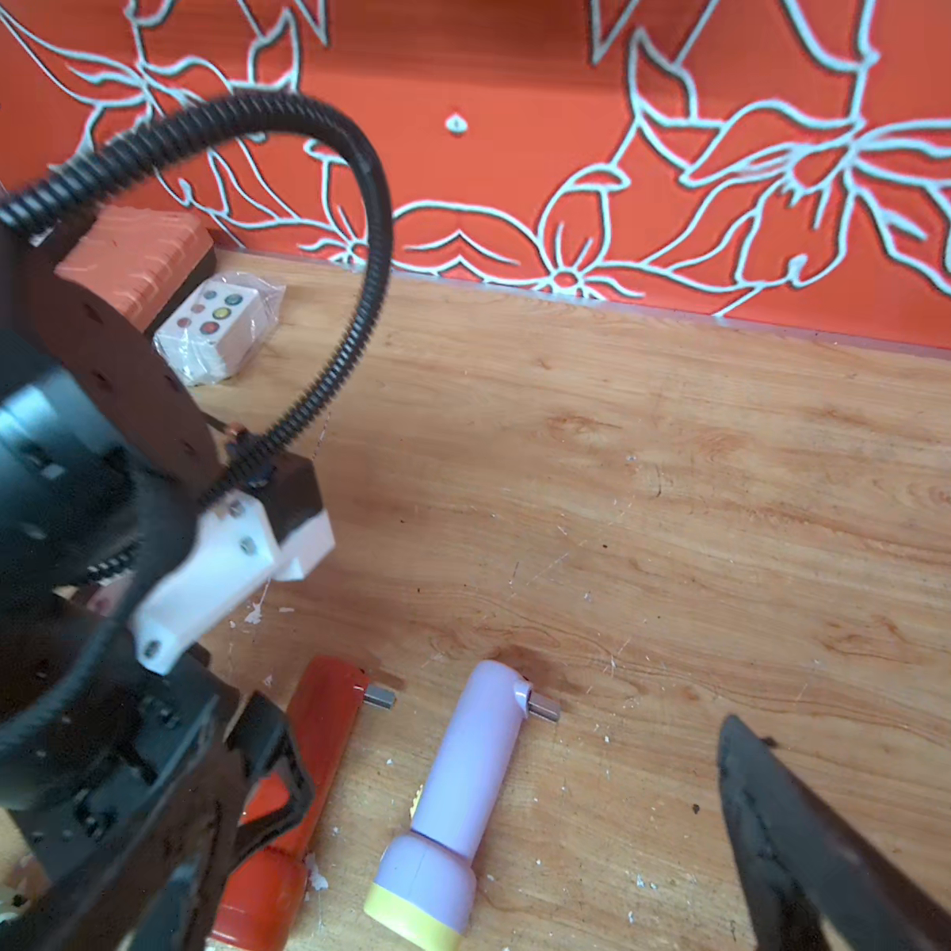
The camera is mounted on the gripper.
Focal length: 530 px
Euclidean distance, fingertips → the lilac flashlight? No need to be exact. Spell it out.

One hundred ninety-one millimetres

